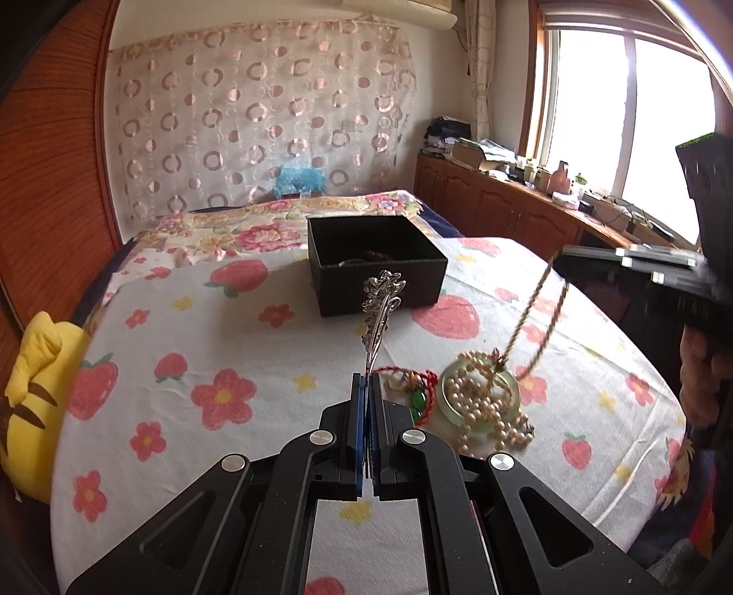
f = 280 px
<question>By what amount is the spot at (369, 88) deeper than the ornate silver metal hair comb located at (381, 302) in cm? Use a full sentence.</question>
<answer>The camera's distance to the spot at (369, 88) is greater than its distance to the ornate silver metal hair comb located at (381, 302) by 145.8cm.</answer>
<question>Would you say the green stone located at (415, 394) sits under 50cm away from the camera? Reply YES or NO.</question>
<answer>YES</answer>
<question>Can you see the white strawberry-and-flower bedsheet? Reply YES or NO.</question>
<answer>YES</answer>
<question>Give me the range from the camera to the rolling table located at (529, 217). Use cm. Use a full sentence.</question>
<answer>I can't see the rolling table here.</answer>
